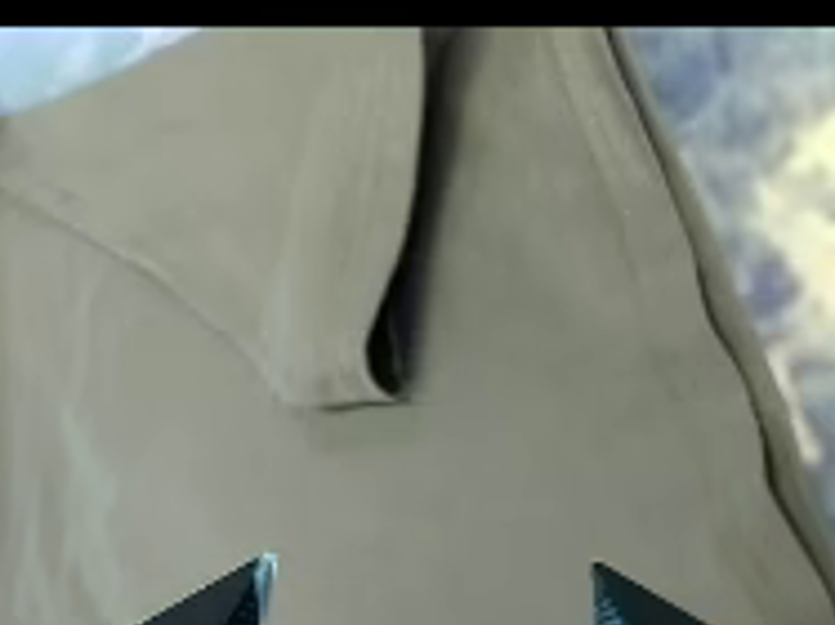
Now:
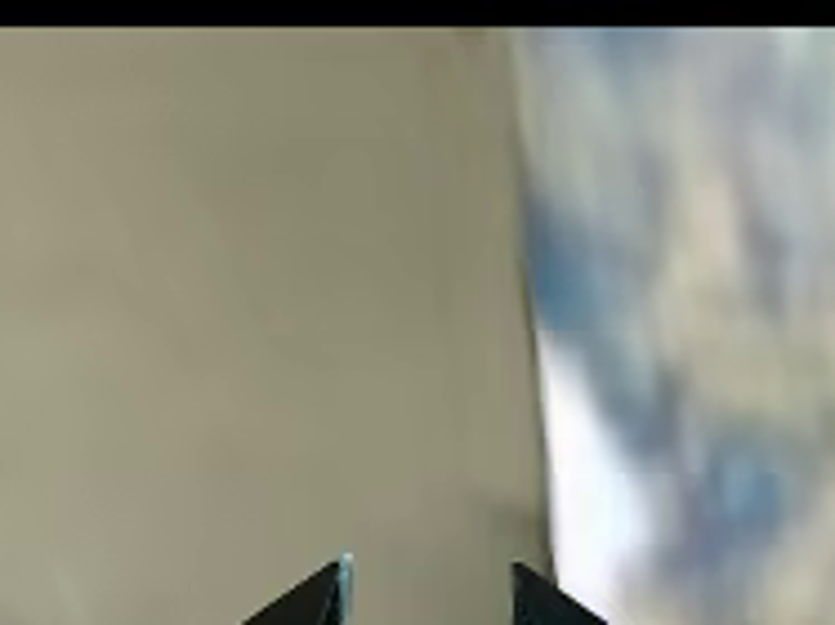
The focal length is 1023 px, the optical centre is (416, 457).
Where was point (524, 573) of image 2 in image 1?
on the gripper
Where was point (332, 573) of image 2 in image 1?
on the gripper
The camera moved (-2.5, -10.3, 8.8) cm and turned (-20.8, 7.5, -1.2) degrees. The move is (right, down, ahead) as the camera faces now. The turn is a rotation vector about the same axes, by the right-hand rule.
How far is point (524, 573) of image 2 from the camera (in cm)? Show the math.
Match in image 1: it moves with the camera, so can't triangulate
Depth by eye ≈ 16.4 cm
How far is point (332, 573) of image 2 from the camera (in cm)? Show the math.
Match in image 1: it moves with the camera, so can't triangulate
Depth by eye ≈ 16.0 cm
